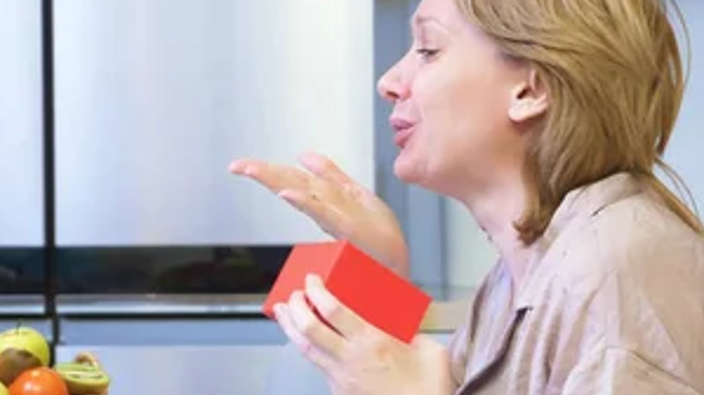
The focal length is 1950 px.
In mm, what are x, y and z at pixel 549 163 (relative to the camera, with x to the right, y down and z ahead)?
(163, -28, 1608)

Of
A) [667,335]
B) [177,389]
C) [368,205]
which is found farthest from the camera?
[177,389]

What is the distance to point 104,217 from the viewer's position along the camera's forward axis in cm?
306

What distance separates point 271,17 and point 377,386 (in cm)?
169

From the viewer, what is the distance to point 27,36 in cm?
306

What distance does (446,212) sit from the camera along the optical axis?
357cm

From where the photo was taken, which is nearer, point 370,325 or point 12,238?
point 370,325

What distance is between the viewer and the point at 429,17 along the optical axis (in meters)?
1.66

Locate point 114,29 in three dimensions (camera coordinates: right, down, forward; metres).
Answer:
(-0.37, -0.26, 3.04)

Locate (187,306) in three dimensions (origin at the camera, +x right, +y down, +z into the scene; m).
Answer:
(-0.26, 0.17, 3.05)

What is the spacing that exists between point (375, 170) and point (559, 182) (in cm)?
169

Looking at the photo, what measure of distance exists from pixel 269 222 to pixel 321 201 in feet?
3.45

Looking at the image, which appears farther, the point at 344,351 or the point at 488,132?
the point at 488,132

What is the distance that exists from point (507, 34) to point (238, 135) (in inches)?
57.7

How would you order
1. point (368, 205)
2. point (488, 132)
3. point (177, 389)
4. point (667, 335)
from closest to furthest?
point (667, 335), point (488, 132), point (368, 205), point (177, 389)

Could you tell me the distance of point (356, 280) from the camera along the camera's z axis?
1434mm

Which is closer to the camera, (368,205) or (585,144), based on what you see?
(585,144)

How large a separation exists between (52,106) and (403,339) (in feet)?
5.56

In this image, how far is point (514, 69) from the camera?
1614mm

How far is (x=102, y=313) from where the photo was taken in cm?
307

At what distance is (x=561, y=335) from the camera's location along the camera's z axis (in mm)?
1436

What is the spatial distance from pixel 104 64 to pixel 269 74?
26 cm

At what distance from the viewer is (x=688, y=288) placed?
4.70ft
